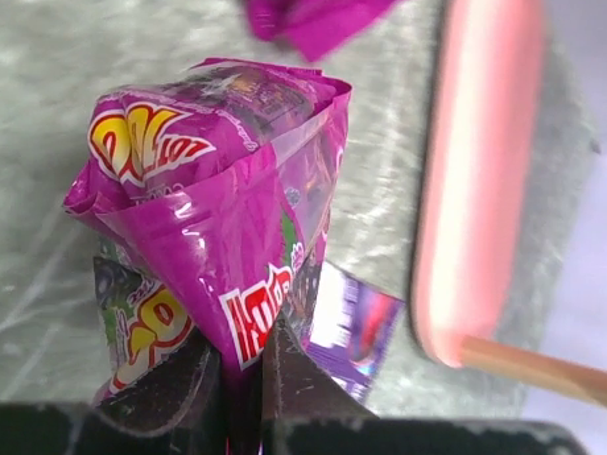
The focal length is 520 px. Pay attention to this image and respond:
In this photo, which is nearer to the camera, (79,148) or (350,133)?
(79,148)

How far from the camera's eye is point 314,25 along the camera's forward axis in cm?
30.4

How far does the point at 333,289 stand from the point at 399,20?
0.730ft

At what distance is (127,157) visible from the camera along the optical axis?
0.115m

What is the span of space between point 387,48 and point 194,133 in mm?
336

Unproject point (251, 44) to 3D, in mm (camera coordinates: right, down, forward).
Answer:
(-32, -109, 313)

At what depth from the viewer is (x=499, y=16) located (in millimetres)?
483

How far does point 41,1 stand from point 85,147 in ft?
0.212

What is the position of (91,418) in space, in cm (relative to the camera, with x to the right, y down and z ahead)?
(-1.4, 1.3, 3.3)

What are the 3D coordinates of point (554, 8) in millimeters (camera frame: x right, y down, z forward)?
(298, -260, 643)

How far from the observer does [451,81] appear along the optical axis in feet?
1.465

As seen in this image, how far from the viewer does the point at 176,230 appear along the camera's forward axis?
9.8 centimetres

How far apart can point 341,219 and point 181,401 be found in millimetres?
323

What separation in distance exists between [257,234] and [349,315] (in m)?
0.265

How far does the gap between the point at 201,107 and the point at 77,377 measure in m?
0.190

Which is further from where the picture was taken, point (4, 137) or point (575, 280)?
point (575, 280)

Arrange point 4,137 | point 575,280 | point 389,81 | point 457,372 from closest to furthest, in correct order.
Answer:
point 4,137 → point 389,81 → point 457,372 → point 575,280

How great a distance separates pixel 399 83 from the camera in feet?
1.413

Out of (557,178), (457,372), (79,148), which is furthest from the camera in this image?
(557,178)

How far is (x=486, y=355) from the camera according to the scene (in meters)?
0.493

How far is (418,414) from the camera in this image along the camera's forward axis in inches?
20.88

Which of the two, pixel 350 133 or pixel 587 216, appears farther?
pixel 587 216

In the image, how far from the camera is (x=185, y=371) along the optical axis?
0.092 metres
